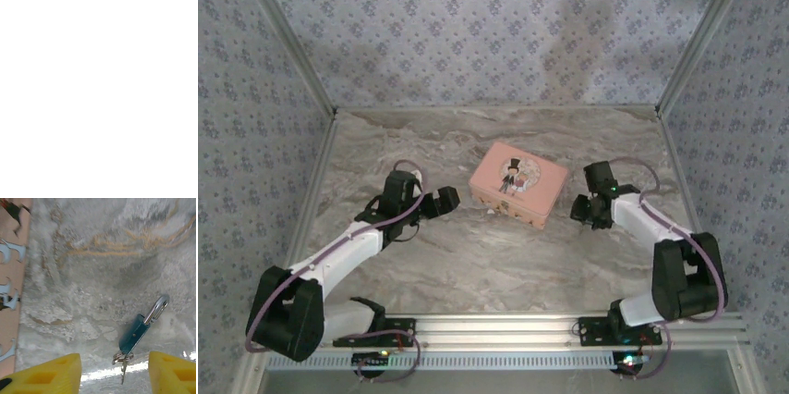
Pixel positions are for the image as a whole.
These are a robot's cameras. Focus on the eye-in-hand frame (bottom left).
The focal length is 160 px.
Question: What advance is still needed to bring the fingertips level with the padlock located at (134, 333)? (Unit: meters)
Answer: 0.027 meters

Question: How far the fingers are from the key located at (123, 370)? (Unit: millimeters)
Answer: 51 millimeters

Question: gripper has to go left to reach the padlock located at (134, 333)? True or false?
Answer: false

